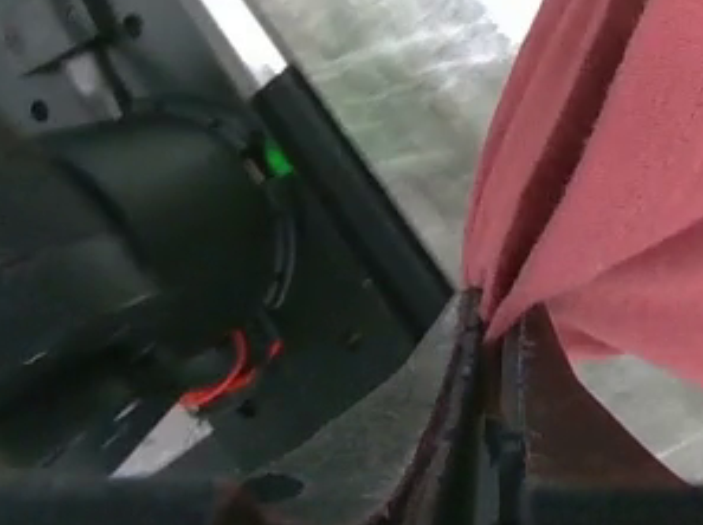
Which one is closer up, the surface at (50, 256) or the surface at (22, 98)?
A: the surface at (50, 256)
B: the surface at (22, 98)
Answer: A
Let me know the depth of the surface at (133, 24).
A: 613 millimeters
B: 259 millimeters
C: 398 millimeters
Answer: B
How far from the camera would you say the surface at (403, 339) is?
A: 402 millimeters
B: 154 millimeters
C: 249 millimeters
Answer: C
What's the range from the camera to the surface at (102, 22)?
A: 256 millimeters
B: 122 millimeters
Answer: A
